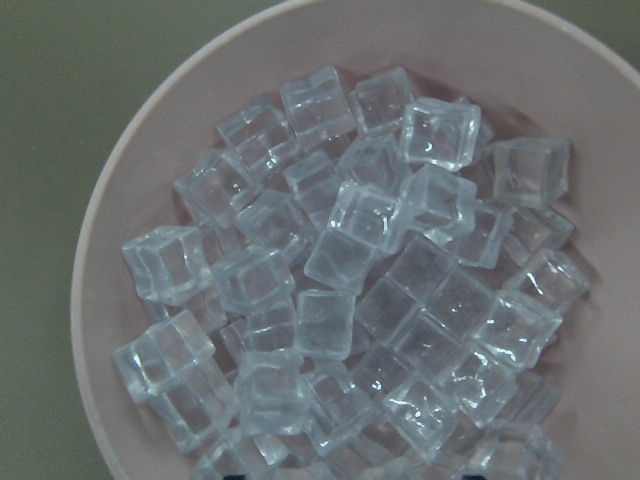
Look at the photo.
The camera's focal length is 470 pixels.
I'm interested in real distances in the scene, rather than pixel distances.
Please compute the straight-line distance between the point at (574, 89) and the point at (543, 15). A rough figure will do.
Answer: I get 3 cm.
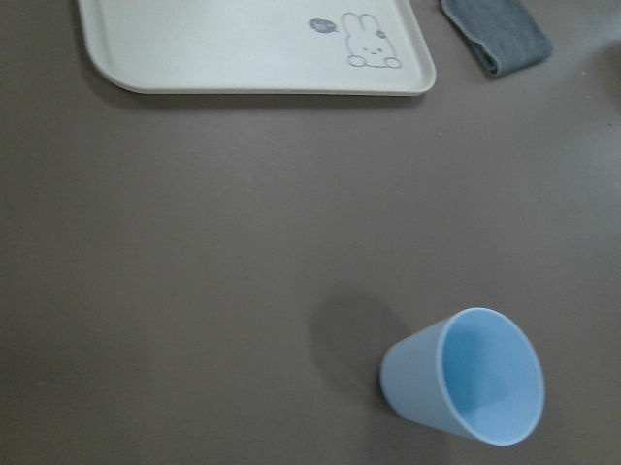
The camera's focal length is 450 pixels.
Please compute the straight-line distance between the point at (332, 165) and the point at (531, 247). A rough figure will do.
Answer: I get 21 cm.
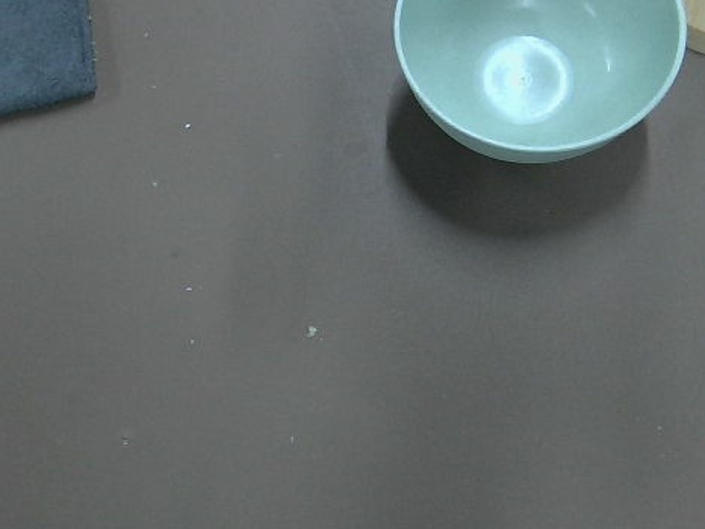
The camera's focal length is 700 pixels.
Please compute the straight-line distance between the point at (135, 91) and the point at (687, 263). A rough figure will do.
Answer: I get 31 cm.
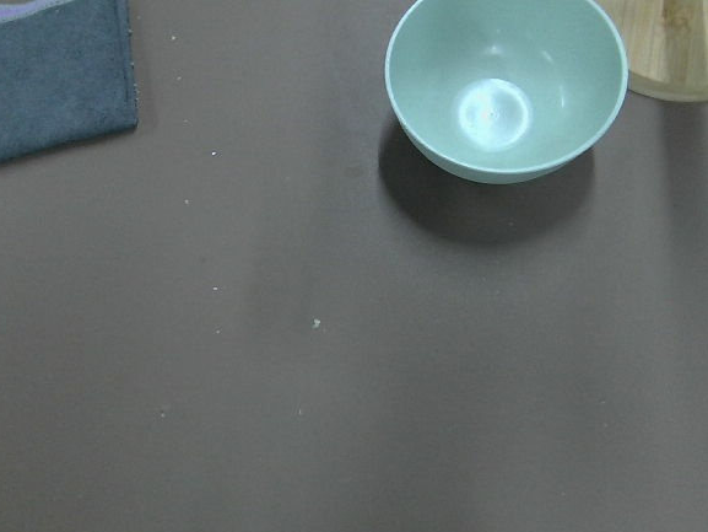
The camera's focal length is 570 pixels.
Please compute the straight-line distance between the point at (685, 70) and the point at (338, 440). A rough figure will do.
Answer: I get 31 cm.
